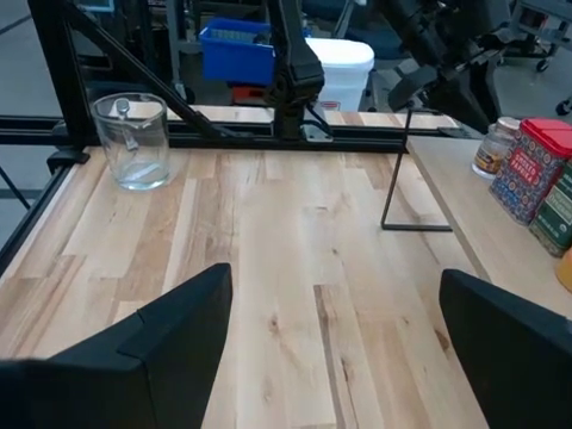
**From the point at column 141, row 217, how far is the point at column 530, row 22, in centimetres? Tell me briefly.**
About 469.5 cm, straight-line.

**Check which of the point at column 408, row 400 and the point at column 256, row 302 is farther from the camera. Tell me briefly.**
The point at column 256, row 302.

**Check whether the point at column 141, row 217 lies at a greater depth than the point at column 530, row 22.**
no

**How far does the point at column 403, row 84 lie from the point of view of this shot, in centimetres? Answer in a sentence.**
Its depth is about 40.6 cm.

